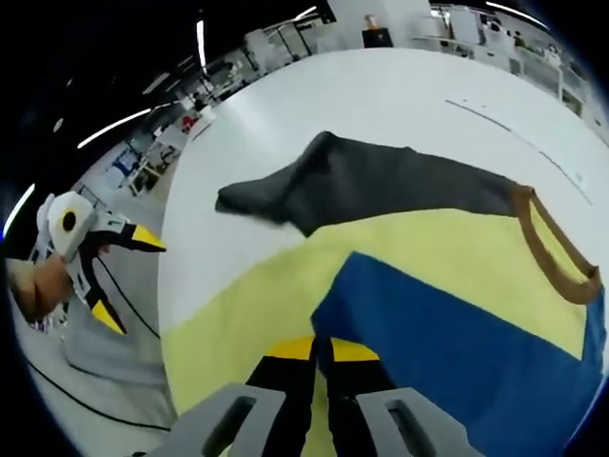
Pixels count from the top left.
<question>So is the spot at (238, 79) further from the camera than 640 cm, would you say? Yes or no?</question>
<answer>no</answer>
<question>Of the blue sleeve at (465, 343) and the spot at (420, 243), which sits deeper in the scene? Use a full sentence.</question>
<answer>Comparing the blue sleeve at (465, 343) with the spot at (420, 243), the object at greater depth is the spot at (420, 243).</answer>
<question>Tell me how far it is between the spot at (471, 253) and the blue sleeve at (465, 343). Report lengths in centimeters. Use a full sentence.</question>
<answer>The blue sleeve at (465, 343) lies at a distance from the spot at (471, 253) of about 6.2 cm.</answer>
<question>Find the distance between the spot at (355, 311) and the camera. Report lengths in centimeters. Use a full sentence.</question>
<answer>From the viewpoint of this photo, the spot at (355, 311) is 12.6 cm away.</answer>
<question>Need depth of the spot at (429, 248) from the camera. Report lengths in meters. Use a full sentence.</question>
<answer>In camera coordinates, the spot at (429, 248) has a depth of 0.127 m.</answer>
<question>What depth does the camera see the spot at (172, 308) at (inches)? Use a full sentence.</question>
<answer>Measured from the camera, the spot at (172, 308) is 8.2 in away.</answer>
